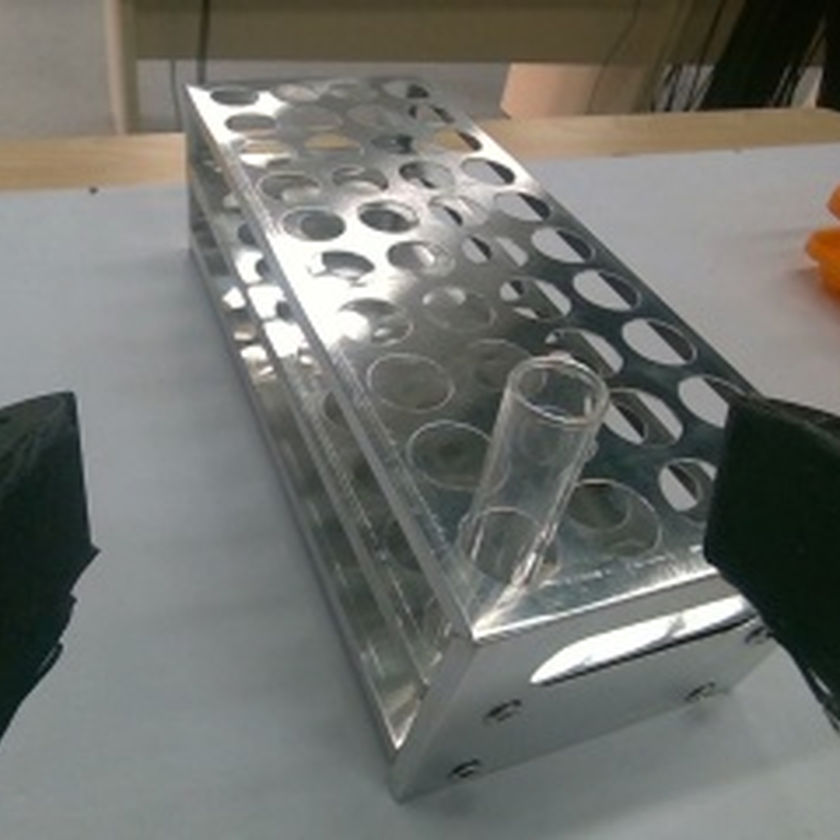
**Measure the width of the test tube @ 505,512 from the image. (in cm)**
1.4cm.

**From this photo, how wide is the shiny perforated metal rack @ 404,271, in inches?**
4.7in.

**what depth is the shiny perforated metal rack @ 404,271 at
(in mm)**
206mm.

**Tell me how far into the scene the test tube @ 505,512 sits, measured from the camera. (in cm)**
13.0cm.

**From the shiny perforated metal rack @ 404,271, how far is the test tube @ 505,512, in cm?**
9.5cm.

